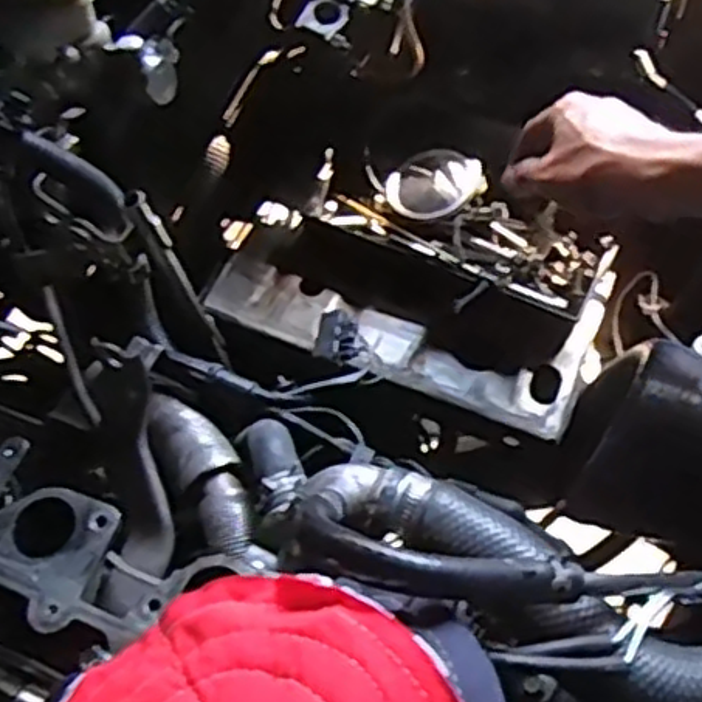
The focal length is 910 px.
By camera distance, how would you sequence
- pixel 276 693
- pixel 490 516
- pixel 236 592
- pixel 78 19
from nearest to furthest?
pixel 276 693
pixel 236 592
pixel 490 516
pixel 78 19

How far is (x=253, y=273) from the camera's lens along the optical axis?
70.1 cm

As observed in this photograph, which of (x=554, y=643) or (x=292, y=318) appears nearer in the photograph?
(x=554, y=643)

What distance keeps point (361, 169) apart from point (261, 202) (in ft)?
0.288

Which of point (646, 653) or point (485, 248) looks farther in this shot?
point (485, 248)

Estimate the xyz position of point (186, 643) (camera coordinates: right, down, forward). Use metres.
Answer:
(-0.067, 0.119, 0.376)

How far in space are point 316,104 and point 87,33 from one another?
0.189 meters

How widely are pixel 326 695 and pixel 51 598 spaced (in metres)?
0.187

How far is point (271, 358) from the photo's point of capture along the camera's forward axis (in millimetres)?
668

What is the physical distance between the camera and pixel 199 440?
546 mm

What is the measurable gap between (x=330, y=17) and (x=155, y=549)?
1.133 feet

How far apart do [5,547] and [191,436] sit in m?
0.123

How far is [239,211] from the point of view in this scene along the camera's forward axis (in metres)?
0.745

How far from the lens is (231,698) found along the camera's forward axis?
1.129 ft

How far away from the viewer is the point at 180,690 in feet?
1.173

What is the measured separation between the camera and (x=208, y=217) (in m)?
0.751

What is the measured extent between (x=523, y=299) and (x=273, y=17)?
288 millimetres

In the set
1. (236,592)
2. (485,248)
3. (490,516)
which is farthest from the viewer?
(485,248)

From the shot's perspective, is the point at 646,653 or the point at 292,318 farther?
the point at 292,318

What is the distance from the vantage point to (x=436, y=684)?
1.076 feet

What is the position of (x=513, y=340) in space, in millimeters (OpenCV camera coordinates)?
(118, -8, 661)

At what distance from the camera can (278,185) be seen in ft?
2.416

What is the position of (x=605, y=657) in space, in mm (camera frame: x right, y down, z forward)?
(107, 130, 392)
